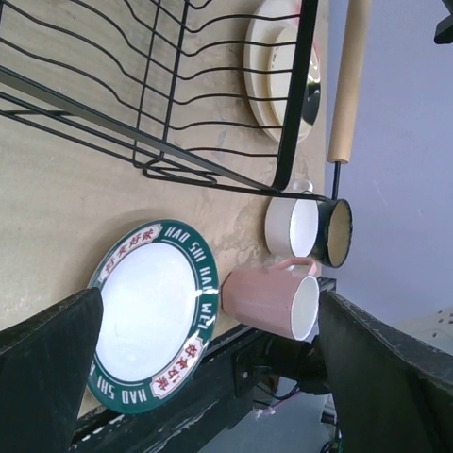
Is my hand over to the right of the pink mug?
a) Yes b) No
b) No
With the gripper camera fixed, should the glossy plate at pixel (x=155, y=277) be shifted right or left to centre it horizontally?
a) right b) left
a) right
